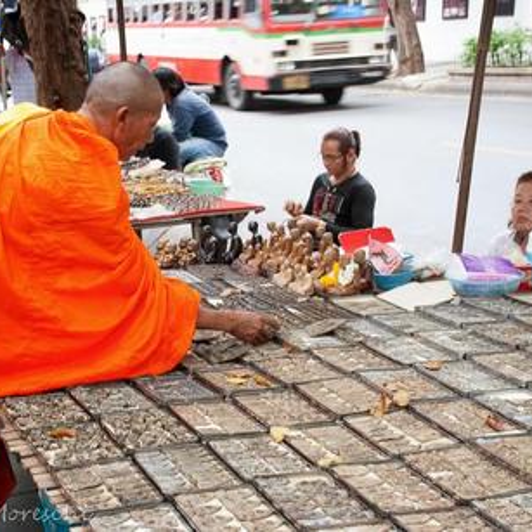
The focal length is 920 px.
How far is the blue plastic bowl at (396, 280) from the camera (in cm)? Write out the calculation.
Opposite edges: (372, 281), (414, 277)
Actual size: about 15.5 cm
Size in pixels = sqrt((414 - 372)^2 + (281 - 277)^2) = 42 px
Distance from the camera = focal length * actual size / size in pixels = 920 * 15.5 / 42 = 339.5 cm
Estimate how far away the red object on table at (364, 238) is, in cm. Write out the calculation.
Opposite edges: (339, 244), (392, 231)
Actual size: about 21.6 cm
Size in pixels = sqrt((392 - 339)^2 + (244 - 231)^2) = 55 px
Distance from the camera = focal length * actual size / size in pixels = 920 * 21.6 / 55 = 361.3 cm
